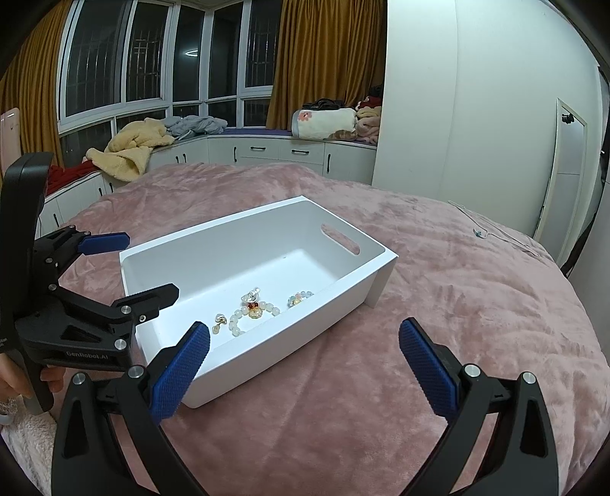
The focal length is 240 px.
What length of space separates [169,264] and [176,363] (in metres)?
0.22

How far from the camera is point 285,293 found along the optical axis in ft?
1.12

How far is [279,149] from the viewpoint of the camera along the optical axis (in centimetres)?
164.7

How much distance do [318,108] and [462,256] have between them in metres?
1.45

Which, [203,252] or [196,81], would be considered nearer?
[203,252]

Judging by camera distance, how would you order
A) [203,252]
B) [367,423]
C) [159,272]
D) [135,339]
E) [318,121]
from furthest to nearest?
1. [318,121]
2. [203,252]
3. [159,272]
4. [367,423]
5. [135,339]

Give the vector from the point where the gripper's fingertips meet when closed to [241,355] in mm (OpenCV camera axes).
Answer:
(-48, 38, 26)

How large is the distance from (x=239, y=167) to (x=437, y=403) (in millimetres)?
837

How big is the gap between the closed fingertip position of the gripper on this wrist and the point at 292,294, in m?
0.21

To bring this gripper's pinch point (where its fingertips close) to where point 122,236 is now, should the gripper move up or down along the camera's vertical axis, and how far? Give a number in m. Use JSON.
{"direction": "up", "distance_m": 0.054}

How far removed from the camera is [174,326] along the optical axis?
266mm

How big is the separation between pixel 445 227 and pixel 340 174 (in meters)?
1.17

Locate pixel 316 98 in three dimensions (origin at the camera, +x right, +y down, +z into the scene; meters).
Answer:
(0.101, -1.400, 1.783)

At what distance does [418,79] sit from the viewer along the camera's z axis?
0.84 meters

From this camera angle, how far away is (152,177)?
2.668ft

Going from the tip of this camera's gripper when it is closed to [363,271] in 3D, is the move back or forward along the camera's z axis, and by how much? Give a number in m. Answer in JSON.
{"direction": "forward", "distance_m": 0.117}

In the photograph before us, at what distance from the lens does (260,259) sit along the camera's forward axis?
0.37 metres

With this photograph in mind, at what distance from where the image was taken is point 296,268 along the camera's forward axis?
0.39 meters

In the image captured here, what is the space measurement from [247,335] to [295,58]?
7.303ft

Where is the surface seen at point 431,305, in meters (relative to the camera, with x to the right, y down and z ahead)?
(0.207, 0.084, 0.338)

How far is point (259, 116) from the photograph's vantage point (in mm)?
2144

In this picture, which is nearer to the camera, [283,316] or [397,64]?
[283,316]

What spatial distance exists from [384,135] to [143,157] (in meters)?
1.48

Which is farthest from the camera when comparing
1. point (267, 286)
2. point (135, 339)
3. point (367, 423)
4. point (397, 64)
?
point (397, 64)

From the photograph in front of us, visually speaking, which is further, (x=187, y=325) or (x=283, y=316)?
(x=187, y=325)

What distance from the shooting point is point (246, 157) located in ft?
5.77

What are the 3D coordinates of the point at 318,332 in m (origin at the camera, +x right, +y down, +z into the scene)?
(0.016, 0.095, 0.273)
